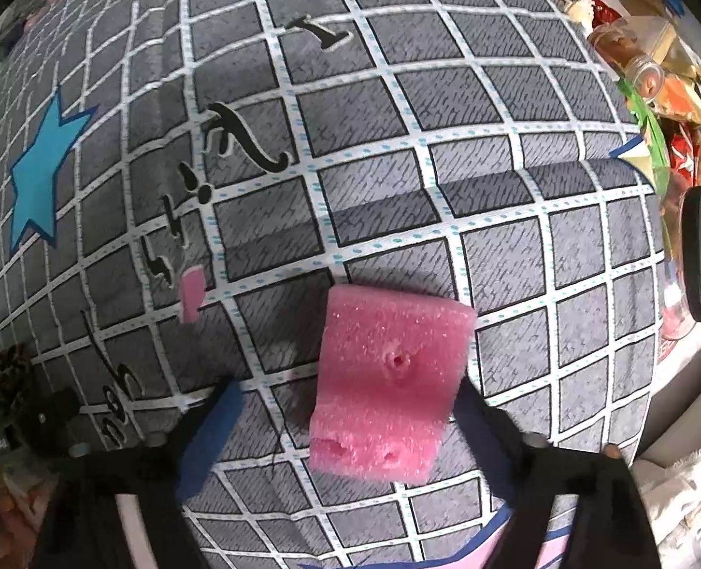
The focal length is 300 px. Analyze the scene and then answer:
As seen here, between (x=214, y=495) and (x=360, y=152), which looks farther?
(x=214, y=495)

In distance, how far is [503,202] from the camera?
169 millimetres

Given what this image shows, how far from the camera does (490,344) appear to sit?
0.176 metres

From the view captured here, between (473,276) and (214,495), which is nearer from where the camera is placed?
(473,276)

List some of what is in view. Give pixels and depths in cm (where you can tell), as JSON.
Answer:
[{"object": "small pink scrap", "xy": [192, 288], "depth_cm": 18.4}, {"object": "bottle", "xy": [647, 74]}, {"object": "pink foam block", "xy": [385, 382], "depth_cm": 14.9}]

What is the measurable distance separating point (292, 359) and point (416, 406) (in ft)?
0.273

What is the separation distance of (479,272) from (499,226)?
33 millimetres

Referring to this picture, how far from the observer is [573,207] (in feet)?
0.544

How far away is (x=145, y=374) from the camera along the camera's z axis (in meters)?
0.191

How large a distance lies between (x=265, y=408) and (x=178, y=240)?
0.434 feet

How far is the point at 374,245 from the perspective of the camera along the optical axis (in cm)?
17.4

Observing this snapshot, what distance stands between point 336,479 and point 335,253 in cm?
16.6

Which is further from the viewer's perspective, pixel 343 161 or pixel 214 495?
pixel 214 495

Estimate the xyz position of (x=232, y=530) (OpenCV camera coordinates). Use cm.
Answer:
(-11.6, 23.9, 19.9)

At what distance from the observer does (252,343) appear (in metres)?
0.184

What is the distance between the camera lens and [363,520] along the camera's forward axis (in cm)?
19.4

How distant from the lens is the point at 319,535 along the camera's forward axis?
0.640 feet

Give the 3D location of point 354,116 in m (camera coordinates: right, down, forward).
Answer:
(0.003, -0.108, 0.169)
